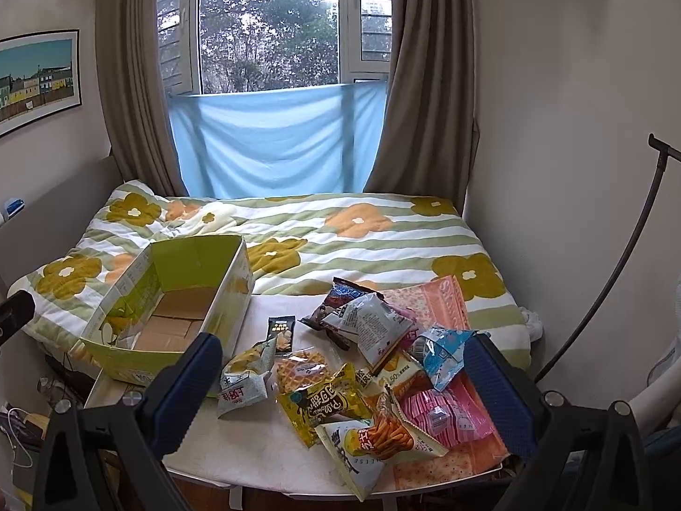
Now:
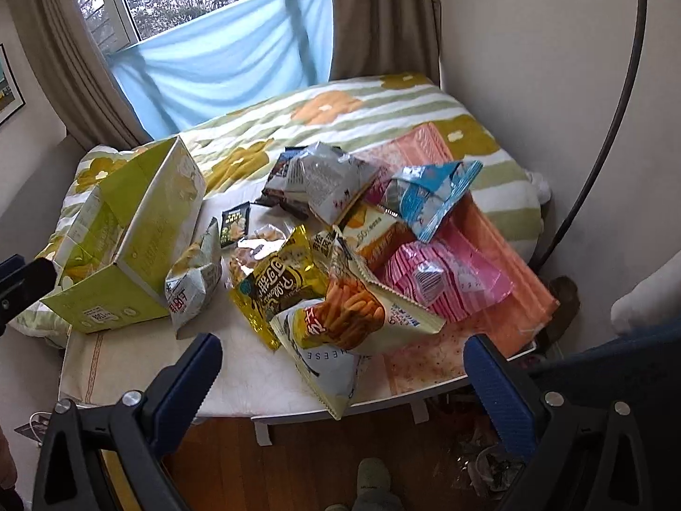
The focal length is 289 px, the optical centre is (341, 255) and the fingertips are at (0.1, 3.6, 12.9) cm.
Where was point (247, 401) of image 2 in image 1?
[282, 480]
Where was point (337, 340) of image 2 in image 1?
[378, 454]
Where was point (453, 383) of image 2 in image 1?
[440, 486]
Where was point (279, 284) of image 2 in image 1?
[329, 404]
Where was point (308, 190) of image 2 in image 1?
[360, 335]
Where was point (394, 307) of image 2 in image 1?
[418, 439]
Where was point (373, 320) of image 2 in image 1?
[405, 445]
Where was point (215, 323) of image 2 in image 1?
[257, 416]
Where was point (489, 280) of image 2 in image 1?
[478, 423]
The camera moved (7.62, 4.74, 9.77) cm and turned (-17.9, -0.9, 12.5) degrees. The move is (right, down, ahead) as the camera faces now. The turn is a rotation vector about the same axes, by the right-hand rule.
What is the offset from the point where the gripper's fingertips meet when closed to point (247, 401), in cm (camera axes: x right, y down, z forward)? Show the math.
Match in image 1: (282, 480)
Lens distortion: too large to triangulate
Estimated depth: about 25.1 cm
Right of the camera: about -9.3 cm
Down from the camera: about 14.5 cm
From the fingertips = (right, down, depth) - fingertips = (-9.3, 14.5, 25.1) - (0.1, 3.6, 12.9) = (-9.4, 10.9, 12.2) cm
Between the fingers? no
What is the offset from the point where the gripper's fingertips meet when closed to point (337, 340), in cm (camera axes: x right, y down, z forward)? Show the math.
Match in image 1: (378, 454)
Lens distortion: too large to triangulate
Estimated depth: about 18.6 cm
Right of the camera = (x - centre x) * depth / focal length = (337 - 341) * 18.6 / 289 = -0.3 cm
Down from the camera = (y - centre y) * depth / focal length = (340 - 255) * 18.6 / 289 = 5.5 cm
From the fingertips = (right, down, depth) - fingertips = (-0.3, 5.5, 18.6) - (0.1, 3.6, 12.9) = (-0.4, 1.9, 5.7) cm
Between the fingers? no
